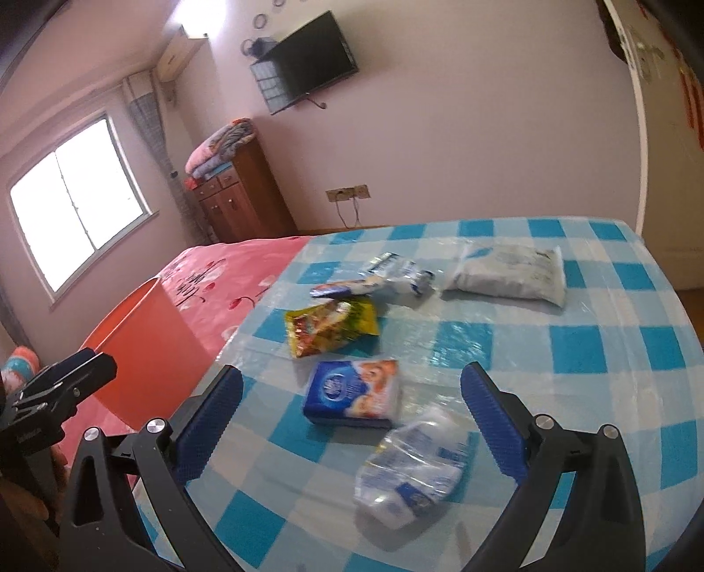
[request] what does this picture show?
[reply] it shows a gripper's view of some packets and a bottle-like item on a table in a bedroom.
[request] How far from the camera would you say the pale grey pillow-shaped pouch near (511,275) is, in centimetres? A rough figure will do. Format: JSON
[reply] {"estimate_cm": 25}
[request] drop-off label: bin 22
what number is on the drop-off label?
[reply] the label says bin 22.
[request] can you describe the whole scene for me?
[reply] a gripper with dark jaws is facing a table in a bedroom, with several packaged items spread over a checked cloth. an orange bucket stands to the left, near a bed with a pinkish-red cover. behind that there's a window, a wooden cabinet with folded bedding on top and a tv on the wall.
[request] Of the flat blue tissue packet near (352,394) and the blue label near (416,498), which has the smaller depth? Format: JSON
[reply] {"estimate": "blue label"}
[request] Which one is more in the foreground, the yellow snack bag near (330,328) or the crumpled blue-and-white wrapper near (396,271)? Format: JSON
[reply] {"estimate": "yellow snack bag"}
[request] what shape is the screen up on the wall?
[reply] it's a flat rectangle.
